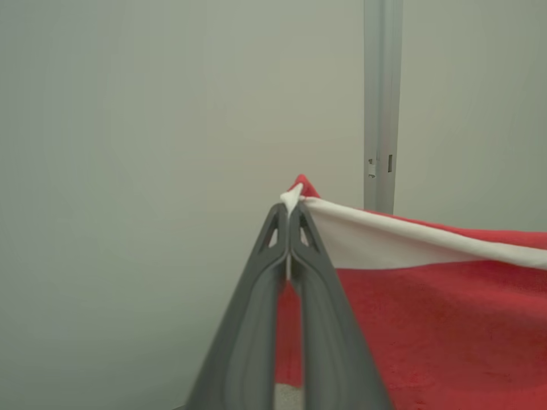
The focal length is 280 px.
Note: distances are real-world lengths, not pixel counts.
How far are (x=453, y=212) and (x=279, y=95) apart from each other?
18.95 inches

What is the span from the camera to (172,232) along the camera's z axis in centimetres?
43.9

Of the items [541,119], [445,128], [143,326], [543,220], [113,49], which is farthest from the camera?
[543,220]

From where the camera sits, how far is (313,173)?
48.1 centimetres

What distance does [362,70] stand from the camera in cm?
45.2

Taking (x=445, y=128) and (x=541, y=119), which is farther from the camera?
(x=541, y=119)

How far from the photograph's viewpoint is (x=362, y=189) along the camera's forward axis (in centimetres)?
52.3

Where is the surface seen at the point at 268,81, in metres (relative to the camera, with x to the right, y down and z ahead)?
(-0.008, -0.188, 0.414)

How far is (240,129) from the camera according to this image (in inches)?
16.66

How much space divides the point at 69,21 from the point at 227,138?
0.238 m

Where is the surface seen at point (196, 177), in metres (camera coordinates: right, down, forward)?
(-0.116, -0.042, 0.425)

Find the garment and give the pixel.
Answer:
(456, 318)

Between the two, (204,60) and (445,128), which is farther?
(445,128)

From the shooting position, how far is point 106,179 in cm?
38.9

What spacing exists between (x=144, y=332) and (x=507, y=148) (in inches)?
33.31

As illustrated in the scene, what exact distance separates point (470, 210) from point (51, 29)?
82.8 cm

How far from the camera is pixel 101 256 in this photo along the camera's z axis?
418mm

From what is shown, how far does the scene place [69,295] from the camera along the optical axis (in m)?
0.421
